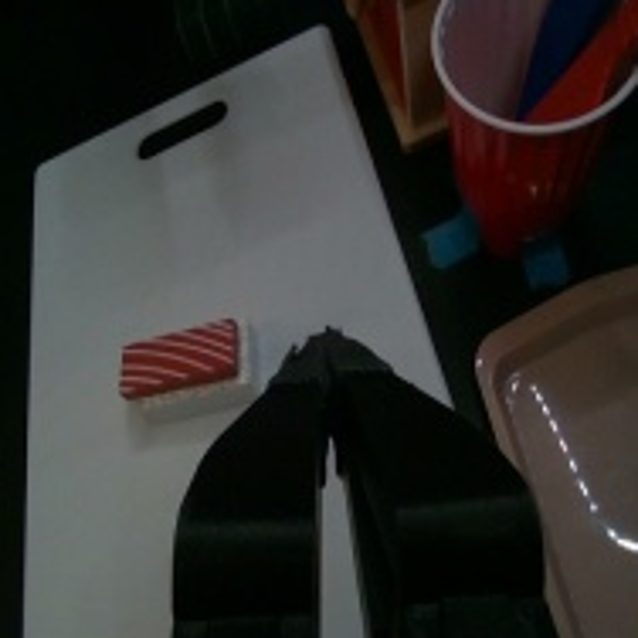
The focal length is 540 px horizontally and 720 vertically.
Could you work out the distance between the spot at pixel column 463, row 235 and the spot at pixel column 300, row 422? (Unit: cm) 28.6
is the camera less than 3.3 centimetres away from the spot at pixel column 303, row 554 no
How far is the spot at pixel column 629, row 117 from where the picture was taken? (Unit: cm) 36.8
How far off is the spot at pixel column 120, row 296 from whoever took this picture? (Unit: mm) 400
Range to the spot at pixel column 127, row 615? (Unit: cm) 30.7
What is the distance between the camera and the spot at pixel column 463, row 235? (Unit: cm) 35.9
